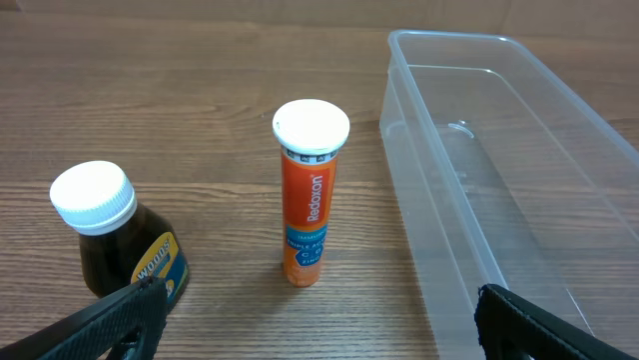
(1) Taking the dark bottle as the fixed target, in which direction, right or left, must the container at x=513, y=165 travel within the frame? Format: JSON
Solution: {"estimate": "left"}
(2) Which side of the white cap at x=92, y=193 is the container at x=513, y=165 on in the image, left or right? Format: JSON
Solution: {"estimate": "right"}
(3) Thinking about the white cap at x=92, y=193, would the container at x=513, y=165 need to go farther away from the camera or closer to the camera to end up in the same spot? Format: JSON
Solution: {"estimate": "closer"}
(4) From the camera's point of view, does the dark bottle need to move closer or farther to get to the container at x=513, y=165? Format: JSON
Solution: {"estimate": "farther"}
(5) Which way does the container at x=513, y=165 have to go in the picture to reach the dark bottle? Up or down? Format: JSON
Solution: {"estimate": "down"}
